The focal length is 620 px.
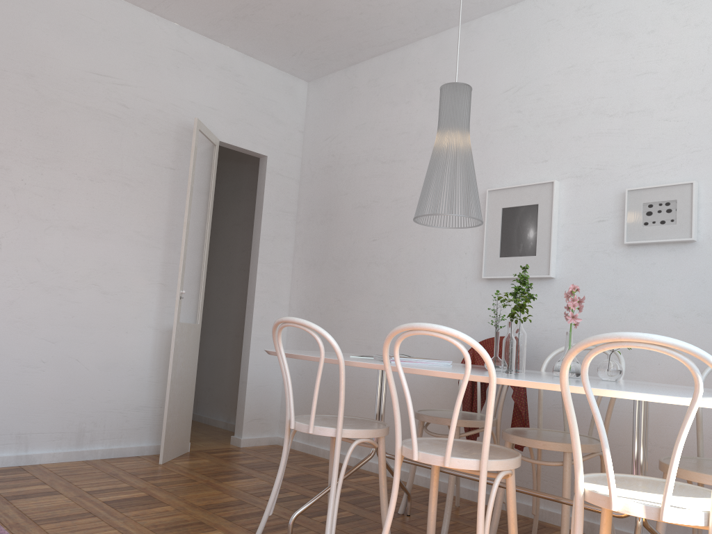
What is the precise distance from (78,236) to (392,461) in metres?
2.40

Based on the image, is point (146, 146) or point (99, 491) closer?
point (99, 491)

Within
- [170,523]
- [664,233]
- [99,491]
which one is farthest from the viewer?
[99,491]

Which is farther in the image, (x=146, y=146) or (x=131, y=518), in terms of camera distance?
(x=146, y=146)

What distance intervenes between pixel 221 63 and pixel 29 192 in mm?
1670

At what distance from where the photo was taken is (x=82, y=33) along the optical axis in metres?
3.79

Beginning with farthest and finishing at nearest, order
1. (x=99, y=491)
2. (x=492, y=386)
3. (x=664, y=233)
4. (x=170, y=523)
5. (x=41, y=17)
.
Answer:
(x=41, y=17) → (x=99, y=491) → (x=664, y=233) → (x=170, y=523) → (x=492, y=386)

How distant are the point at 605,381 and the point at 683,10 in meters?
1.97

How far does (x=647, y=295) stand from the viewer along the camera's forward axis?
293 cm

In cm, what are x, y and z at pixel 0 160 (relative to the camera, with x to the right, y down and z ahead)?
(-200, -66, 346)

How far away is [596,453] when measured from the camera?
2.43 m

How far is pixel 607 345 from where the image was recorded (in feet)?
4.82

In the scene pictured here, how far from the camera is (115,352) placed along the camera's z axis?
153 inches

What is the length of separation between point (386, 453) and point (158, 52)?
10.0 feet

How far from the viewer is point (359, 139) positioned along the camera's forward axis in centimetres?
452

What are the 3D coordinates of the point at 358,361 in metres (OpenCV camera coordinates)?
(0.01, 0.31, 2.32)

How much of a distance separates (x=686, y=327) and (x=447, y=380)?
1.37 m

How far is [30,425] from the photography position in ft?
11.6

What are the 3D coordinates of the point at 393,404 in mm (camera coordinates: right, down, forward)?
(127, 422, 2058)

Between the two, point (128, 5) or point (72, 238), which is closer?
point (72, 238)

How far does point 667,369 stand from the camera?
9.28 feet

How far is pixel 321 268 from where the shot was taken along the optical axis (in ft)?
15.3

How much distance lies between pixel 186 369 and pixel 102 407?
1.82 feet
